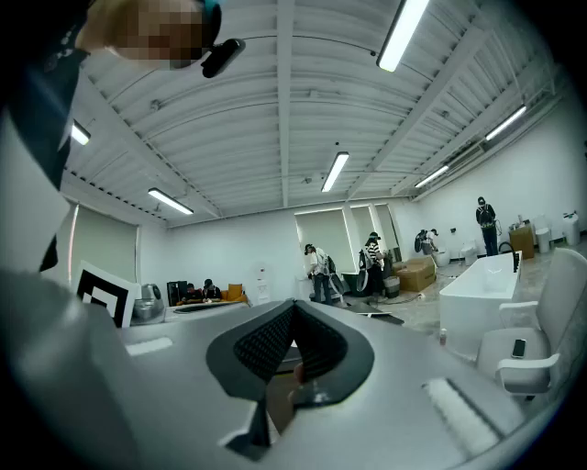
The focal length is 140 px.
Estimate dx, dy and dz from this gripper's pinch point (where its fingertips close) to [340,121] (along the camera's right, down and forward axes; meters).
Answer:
(0.608, -1.538, 1.402)

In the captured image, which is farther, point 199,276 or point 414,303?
point 199,276

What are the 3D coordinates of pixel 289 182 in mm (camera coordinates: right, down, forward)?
(-134, -1069, 2820)

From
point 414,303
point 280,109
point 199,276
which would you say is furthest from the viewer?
point 199,276

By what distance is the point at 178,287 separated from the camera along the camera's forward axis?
2.77 m

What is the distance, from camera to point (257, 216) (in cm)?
372.3

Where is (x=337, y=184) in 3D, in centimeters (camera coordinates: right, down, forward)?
(103.4, -119.6, 328.1)

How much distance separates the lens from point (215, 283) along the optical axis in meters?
3.26

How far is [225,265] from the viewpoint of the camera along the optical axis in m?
3.37

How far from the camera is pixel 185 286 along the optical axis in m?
2.98

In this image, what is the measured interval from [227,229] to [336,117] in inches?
138.23

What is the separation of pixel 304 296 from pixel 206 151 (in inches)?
126.37

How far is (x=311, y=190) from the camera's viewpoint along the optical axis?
3374mm

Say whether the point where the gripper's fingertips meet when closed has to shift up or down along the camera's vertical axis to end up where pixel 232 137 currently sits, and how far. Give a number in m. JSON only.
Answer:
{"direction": "up", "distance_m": 1.290}

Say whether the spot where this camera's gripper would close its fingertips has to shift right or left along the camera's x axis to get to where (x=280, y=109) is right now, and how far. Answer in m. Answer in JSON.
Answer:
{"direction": "left", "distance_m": 0.151}

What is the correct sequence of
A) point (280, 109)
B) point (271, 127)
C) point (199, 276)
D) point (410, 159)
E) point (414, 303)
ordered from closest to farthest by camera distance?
point (280, 109), point (271, 127), point (414, 303), point (410, 159), point (199, 276)

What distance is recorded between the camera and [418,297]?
6.244 feet

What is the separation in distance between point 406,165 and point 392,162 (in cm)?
59.5

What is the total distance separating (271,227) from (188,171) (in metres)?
2.34

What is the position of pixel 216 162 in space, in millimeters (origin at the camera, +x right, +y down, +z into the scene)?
(-1216, -1093, 1833)

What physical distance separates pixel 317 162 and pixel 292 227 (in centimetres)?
184.9

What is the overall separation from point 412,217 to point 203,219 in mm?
6640

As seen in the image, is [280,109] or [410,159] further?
[410,159]

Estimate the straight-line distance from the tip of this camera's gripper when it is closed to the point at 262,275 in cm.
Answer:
328.1

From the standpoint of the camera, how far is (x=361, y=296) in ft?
9.53

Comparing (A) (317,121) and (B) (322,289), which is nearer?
(A) (317,121)

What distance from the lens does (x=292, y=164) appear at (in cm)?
230.6
